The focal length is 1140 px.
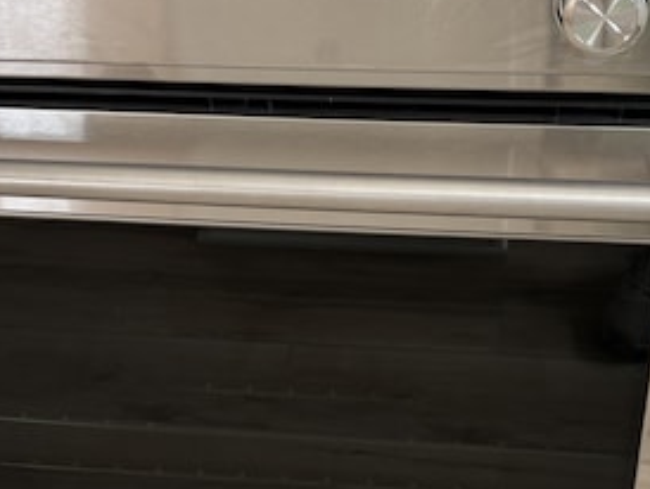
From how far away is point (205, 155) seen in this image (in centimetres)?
79

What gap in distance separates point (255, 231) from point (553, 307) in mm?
223

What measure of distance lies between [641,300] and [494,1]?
0.24 meters

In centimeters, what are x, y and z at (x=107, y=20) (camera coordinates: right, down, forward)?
(-14, -15, 75)

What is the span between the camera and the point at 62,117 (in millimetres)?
802

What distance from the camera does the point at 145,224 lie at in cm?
83

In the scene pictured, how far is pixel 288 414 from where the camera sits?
0.92m

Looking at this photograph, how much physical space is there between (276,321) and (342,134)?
0.17 meters

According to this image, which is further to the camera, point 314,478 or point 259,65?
point 314,478

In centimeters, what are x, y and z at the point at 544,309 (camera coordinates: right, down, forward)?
(16, 5, 82)

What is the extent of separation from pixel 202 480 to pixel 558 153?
43 cm

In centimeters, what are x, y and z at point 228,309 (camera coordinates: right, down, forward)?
(-7, 5, 87)

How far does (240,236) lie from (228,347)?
110mm

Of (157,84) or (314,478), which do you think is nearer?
(157,84)

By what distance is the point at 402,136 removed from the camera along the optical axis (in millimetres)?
766

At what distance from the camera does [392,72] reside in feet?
2.43

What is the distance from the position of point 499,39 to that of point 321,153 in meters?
0.14

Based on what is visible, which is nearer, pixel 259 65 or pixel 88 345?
pixel 259 65

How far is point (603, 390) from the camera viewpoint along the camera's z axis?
85cm

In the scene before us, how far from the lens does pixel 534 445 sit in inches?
35.1

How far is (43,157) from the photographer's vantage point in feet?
2.65
